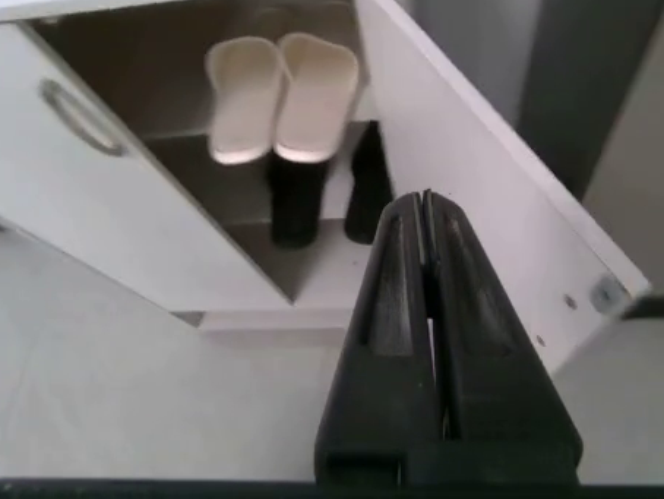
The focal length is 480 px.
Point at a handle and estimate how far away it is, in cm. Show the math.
Position in the image: (60, 101)
Endpoints: (41, 82), (115, 156)
Size in pixels = √((115 - 41)² + (156 - 82)²) = 105 px
Physical size ≈ 9.5 cm
Distance from the camera = focal length · physical size / size in pixels = 480 · 9.5 / 105 = 43.4 cm
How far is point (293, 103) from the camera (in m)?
0.55
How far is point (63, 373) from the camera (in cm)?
112.2
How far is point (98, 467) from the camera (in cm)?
101.7
